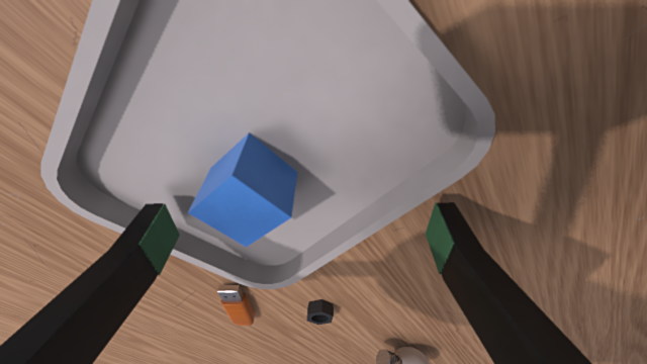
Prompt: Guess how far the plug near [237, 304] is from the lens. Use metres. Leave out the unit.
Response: 0.178

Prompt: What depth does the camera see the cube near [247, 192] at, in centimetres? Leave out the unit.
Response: 9.1

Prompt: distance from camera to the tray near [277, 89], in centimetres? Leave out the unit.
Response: 9.4

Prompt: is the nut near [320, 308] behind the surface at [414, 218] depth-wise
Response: yes

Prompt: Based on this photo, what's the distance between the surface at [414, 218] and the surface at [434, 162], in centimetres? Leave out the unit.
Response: 3.6

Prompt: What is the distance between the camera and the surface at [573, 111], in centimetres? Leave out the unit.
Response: 10.1

